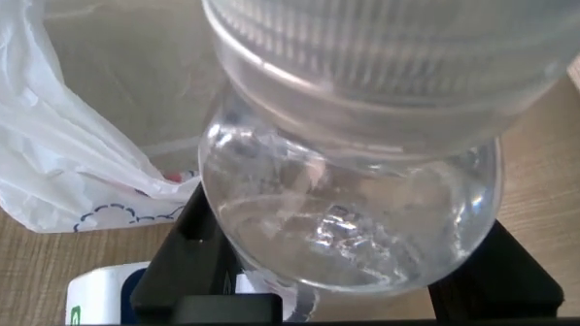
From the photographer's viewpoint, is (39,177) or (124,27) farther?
(124,27)

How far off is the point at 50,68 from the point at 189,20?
186 millimetres

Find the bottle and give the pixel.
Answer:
[353, 179]

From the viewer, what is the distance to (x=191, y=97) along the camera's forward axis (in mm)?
310

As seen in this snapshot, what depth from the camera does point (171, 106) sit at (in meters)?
0.29

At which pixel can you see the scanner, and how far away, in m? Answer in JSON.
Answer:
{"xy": [105, 295], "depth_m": 0.165}

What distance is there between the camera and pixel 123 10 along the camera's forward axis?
275 mm

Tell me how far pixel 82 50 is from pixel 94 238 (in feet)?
0.51

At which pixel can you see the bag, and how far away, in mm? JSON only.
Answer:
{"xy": [71, 130], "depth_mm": 165}

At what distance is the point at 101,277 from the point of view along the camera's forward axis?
17.0 centimetres

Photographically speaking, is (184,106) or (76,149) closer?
(76,149)

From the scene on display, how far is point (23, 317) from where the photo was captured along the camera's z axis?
0.587 ft

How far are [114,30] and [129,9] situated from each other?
2.5 centimetres

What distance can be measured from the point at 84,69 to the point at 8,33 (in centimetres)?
11.3

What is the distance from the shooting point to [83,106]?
6.52 inches

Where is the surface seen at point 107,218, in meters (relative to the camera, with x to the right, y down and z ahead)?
(-0.120, 0.037, 0.206)

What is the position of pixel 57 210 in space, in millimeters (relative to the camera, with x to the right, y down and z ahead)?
(-143, 29, 192)

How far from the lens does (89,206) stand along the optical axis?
0.652 feet

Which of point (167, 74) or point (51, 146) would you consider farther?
point (167, 74)

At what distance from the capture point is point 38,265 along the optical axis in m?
0.19
